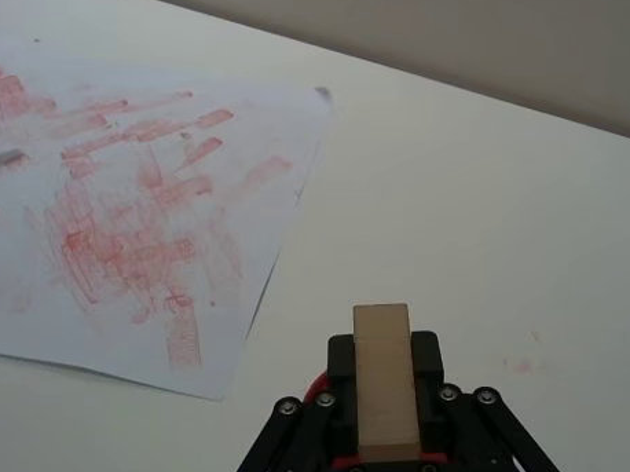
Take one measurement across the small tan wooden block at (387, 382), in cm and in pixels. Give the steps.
Real size ≈ 1.6 cm
Edge pixels: (356, 384), (412, 381)
Size in pixels = √((412 - 356)² + (384 - 381)²) = 56 px
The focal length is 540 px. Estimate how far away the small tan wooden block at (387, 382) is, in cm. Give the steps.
Depth = focal length · real size / size in pixels = 540 · 1.6 / 56 = 15.4 cm
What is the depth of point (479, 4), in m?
0.343
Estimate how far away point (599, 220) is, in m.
0.291
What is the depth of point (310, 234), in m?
0.269
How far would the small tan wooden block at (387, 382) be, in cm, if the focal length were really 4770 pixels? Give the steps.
Depth = focal length · real size / size in pixels = 4770 · 1.6 / 56 = 136.3 cm
